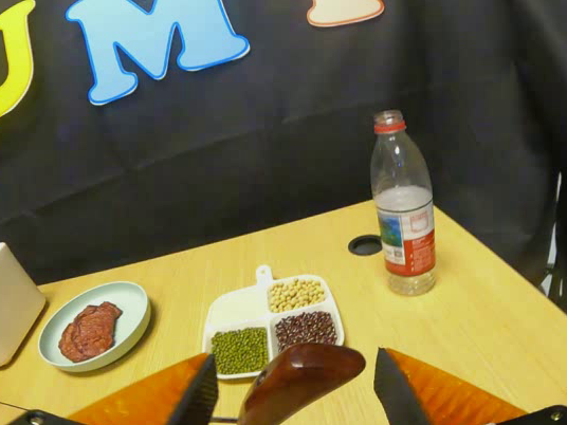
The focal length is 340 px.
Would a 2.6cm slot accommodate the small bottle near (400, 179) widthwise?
No.
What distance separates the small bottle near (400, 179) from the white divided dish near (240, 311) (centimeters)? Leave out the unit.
25.2
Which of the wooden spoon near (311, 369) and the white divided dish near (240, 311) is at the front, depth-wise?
wooden spoon
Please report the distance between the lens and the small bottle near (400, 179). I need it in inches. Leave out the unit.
12.0
